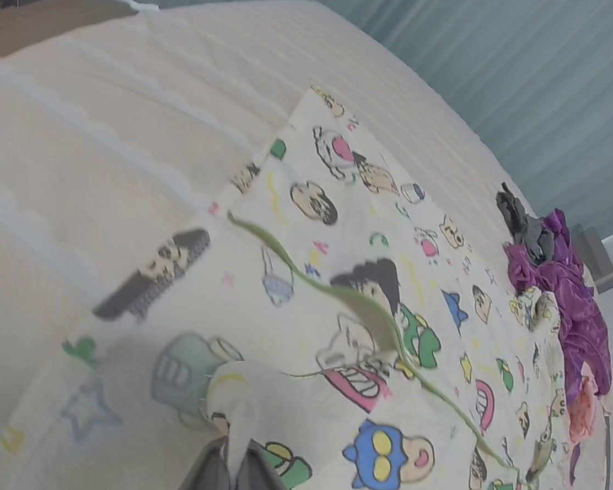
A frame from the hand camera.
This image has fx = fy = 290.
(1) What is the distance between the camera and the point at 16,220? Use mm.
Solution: 91 millimeters
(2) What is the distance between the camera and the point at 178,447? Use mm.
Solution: 82 millimeters
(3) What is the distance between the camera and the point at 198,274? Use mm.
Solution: 124 millimeters
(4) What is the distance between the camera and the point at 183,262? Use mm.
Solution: 123 millimeters
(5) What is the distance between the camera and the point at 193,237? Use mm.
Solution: 135 millimeters
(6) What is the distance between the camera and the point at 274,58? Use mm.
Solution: 349 millimeters
